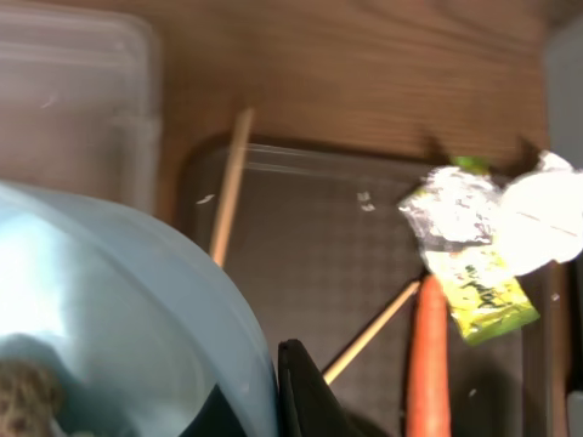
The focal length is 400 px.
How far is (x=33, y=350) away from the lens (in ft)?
0.386

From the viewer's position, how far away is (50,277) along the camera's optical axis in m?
0.117

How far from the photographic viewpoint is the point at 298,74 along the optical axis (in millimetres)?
324

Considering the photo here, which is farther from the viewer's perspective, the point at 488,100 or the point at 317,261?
the point at 488,100

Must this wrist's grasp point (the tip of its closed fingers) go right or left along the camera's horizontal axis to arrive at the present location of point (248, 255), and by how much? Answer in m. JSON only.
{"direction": "left", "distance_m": 0.027}

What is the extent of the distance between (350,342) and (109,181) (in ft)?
0.707

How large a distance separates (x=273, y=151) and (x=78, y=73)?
158 millimetres

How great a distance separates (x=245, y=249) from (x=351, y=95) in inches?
6.13

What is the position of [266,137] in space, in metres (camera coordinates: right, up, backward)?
(-0.020, 0.063, -0.310)

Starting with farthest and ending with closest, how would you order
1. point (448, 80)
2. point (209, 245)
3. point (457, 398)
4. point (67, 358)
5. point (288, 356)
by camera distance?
1. point (448, 80)
2. point (457, 398)
3. point (209, 245)
4. point (67, 358)
5. point (288, 356)

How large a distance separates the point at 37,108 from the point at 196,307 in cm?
27.6

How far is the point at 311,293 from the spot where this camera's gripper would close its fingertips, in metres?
0.208

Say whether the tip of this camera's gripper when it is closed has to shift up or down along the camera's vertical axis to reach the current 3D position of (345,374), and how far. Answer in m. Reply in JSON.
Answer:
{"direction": "down", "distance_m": 0.083}

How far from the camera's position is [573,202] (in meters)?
0.314

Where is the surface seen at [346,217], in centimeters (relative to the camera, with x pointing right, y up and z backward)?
(4.3, 0.0, -31.5)

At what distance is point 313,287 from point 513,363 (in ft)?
0.588

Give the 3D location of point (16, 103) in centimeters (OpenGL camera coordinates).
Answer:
(-20.0, 8.3, -27.3)

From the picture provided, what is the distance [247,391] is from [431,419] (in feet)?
0.846

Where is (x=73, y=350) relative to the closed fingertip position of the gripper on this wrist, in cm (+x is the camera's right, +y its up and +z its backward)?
(-6.3, -0.8, -2.5)

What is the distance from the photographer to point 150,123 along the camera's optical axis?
291 millimetres

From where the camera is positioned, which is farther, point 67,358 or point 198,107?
point 198,107

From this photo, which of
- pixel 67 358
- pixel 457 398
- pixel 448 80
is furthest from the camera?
pixel 448 80

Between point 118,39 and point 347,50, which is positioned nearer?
point 118,39

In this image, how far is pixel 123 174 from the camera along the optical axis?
283 mm

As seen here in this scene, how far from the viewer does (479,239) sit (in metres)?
0.307

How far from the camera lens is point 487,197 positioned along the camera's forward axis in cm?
28.9

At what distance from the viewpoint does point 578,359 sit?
1.121ft
